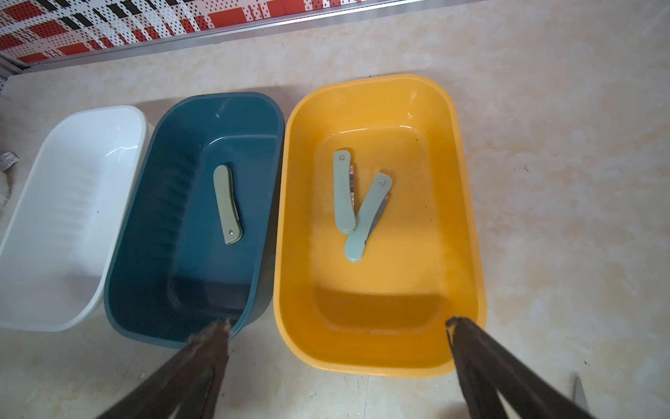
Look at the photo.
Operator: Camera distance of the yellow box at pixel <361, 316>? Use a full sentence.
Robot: The camera sees the yellow box at pixel <361, 316> at a depth of 0.241 m.
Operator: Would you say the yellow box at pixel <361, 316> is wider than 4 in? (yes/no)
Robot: yes
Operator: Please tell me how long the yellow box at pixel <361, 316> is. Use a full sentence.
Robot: The estimated length of the yellow box at pixel <361, 316> is 0.246 m.
